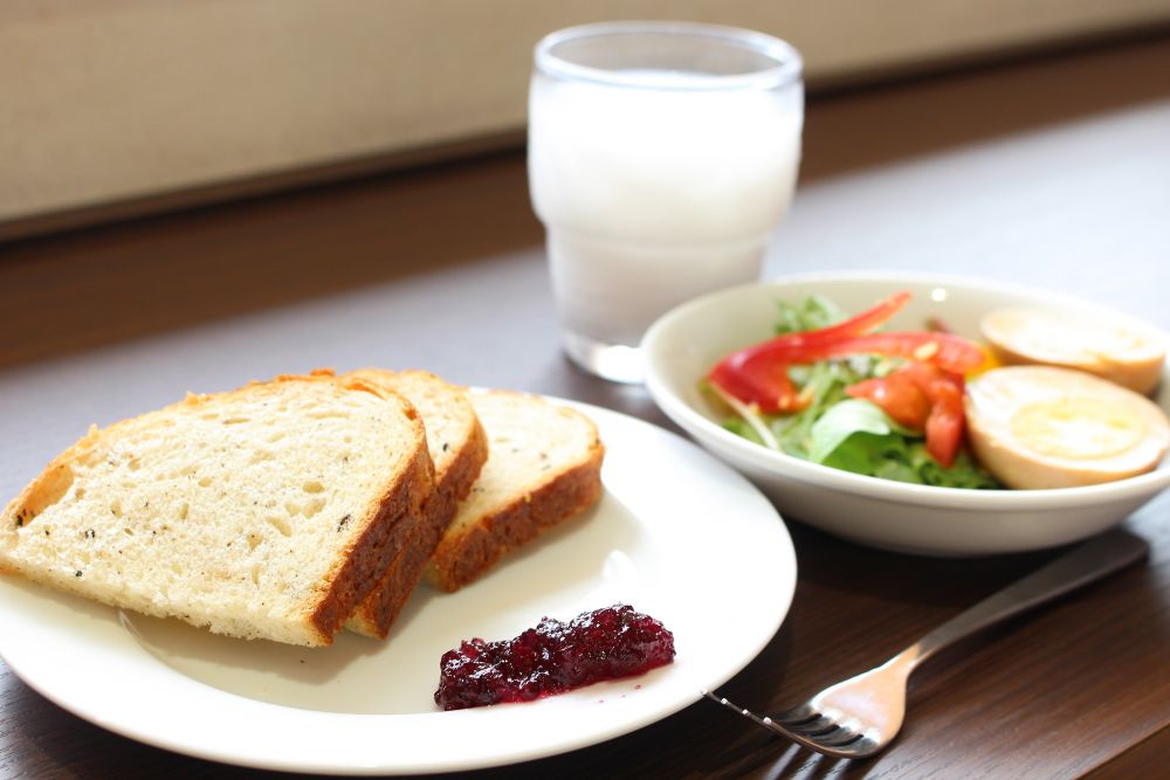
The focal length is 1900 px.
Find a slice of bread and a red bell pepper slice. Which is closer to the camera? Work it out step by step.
Slice of bread: pixel (451, 485), depth ~ 50.0 cm
Red bell pepper slice: pixel (778, 354), depth ~ 57.5 cm
Depths: 50.0 < 57.5
Closer: slice of bread
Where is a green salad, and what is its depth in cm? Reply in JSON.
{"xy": [844, 415], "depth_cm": 53.1}
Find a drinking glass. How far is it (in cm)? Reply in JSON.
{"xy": [658, 170], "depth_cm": 59.3}
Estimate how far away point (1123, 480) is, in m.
0.50
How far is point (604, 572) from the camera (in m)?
0.50
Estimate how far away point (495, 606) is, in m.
0.49
